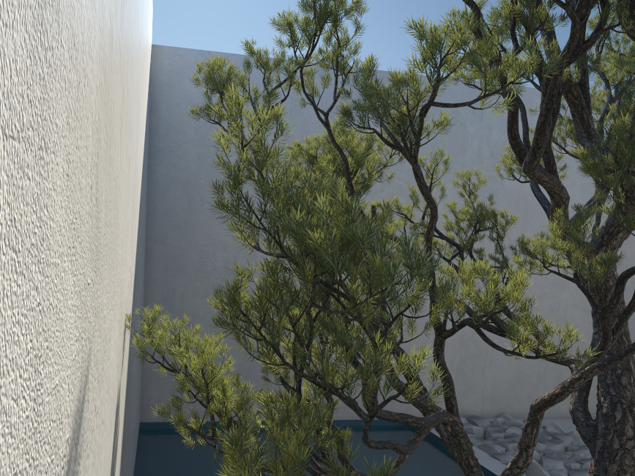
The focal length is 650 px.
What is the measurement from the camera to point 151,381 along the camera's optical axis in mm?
4705

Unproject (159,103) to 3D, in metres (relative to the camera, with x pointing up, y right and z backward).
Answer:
(0.97, -1.15, -4.78)

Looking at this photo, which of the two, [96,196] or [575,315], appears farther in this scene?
[575,315]

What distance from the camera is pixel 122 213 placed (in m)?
1.81

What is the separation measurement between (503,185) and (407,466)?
98.5 inches

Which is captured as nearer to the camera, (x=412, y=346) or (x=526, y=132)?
(x=526, y=132)

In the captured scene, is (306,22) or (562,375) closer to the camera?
(306,22)

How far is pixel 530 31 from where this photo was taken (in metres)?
1.95

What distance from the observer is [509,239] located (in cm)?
542

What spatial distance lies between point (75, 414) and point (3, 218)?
0.50 m

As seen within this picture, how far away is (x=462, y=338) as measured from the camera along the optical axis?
530 cm

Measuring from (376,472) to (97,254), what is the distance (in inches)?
23.4

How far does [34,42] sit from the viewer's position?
0.54 metres

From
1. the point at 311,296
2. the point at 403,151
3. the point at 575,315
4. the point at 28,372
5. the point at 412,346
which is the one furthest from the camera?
the point at 575,315

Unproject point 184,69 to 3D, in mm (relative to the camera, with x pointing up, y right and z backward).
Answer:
(1218, -972, -4825)

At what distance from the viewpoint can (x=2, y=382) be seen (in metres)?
0.44

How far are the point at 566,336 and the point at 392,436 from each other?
3675 mm

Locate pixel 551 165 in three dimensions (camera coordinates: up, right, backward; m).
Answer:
(0.23, 0.75, -2.12)

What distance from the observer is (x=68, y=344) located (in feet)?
2.54

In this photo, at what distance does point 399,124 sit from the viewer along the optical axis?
1.57 metres

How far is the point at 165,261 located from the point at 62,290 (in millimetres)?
4124

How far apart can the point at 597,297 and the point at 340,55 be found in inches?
49.4

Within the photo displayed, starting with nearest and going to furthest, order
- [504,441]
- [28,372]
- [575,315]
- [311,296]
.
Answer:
[28,372] < [311,296] < [504,441] < [575,315]
